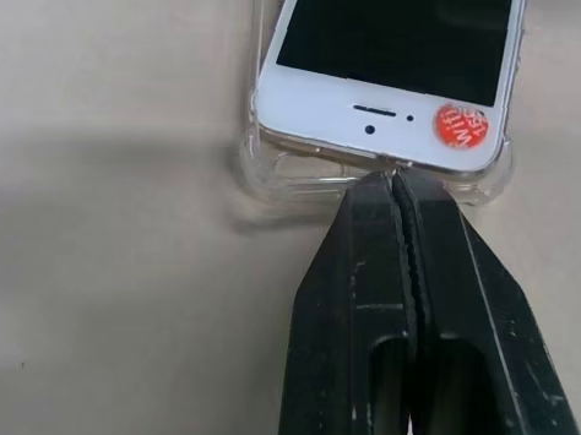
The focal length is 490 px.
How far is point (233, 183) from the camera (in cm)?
10.3
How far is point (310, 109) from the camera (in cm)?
10.9
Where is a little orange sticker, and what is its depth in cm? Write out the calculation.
Position in the image: (462, 126)
Edge pixels: (436, 123), (486, 132)
Span in pixels = √((486 − 436)² + (132 − 123)²) = 51 px
Physical span ≈ 1.2 cm
Depth = focal length × physical span / span in pixels = 490 × 1.2 / 51 = 11.5 cm
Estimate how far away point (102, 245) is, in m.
0.095
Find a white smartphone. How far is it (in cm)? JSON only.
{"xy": [391, 59], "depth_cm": 11.4}
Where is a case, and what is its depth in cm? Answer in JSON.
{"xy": [291, 173], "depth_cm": 10.5}
